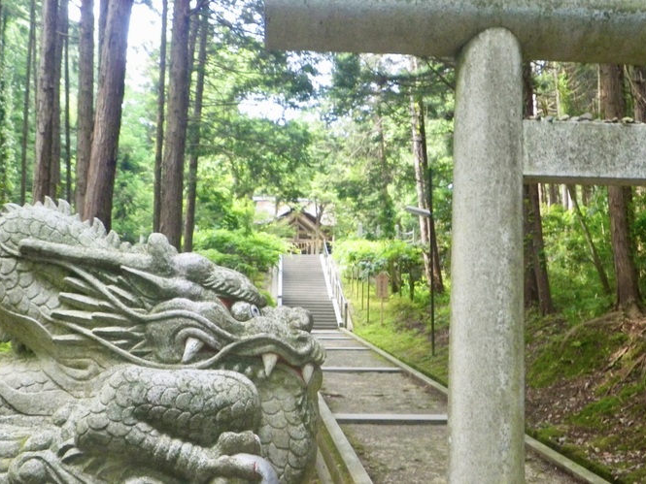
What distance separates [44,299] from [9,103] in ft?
72.2

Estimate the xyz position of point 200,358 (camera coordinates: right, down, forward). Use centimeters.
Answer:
(-74, 70, 401)

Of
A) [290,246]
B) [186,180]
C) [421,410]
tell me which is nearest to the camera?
[421,410]

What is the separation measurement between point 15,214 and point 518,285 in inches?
122

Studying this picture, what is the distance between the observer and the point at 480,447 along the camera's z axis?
11.9ft

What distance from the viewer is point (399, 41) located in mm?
3959

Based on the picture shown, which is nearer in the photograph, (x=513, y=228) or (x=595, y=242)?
(x=513, y=228)

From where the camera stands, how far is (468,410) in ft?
12.0

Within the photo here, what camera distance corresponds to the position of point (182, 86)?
38.4ft

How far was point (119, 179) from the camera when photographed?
71.8ft

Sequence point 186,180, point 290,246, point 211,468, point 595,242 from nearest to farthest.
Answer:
point 211,468 → point 595,242 → point 186,180 → point 290,246

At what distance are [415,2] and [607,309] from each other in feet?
26.1

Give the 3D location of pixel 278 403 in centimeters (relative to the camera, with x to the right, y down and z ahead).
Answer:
(-27, 98, 403)

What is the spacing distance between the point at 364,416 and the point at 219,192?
1160 cm

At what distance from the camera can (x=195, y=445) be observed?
370 cm

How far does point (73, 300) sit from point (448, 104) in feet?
53.6

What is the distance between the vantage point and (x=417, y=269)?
78.2 ft

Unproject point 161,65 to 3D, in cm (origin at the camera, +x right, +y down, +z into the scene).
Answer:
(-363, -398, 1501)

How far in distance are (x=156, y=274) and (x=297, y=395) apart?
1.17 metres

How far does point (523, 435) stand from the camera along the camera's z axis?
145 inches

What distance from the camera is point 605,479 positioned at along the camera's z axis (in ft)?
20.5

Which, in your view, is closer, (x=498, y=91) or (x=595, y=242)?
(x=498, y=91)

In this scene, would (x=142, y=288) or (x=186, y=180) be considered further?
(x=186, y=180)
